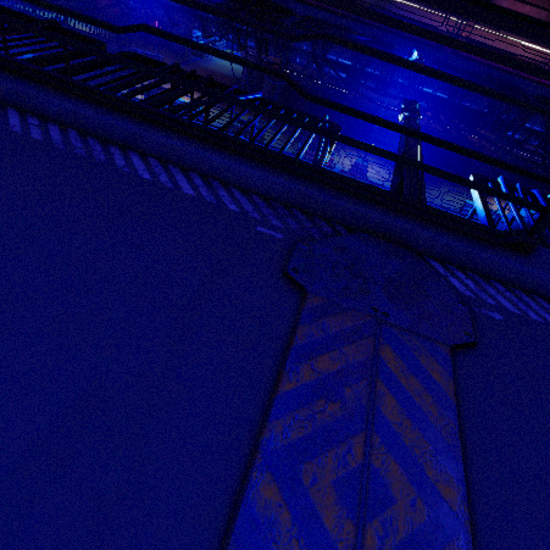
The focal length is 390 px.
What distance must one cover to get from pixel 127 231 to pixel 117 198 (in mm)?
309

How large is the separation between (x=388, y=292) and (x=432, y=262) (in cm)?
58

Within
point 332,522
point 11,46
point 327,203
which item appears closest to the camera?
point 332,522

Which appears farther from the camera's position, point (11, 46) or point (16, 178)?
point (11, 46)

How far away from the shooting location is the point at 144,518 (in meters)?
1.23

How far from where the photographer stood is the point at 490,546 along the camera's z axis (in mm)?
1358

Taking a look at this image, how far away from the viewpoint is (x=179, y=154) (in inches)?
105

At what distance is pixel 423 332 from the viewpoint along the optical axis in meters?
1.99

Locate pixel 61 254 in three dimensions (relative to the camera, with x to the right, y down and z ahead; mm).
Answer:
(-986, -106, 1889)

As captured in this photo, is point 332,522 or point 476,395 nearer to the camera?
point 332,522

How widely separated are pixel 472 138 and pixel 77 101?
2630 cm

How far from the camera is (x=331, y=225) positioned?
8.48 ft

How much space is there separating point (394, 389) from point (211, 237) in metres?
1.24

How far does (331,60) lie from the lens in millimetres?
14085

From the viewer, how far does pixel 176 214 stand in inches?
90.5

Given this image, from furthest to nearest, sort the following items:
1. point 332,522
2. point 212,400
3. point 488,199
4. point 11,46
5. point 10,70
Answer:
1. point 488,199
2. point 11,46
3. point 10,70
4. point 212,400
5. point 332,522

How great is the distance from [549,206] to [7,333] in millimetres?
2968

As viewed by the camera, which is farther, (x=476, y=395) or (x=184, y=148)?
(x=184, y=148)

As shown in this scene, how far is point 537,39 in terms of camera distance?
5.95 feet

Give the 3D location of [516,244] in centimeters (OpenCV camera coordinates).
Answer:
(167, -21, 257)

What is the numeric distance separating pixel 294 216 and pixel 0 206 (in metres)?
1.59

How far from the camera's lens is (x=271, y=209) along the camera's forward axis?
101 inches

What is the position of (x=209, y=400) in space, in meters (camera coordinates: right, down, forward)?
(-0.24, 0.46, 1.52)
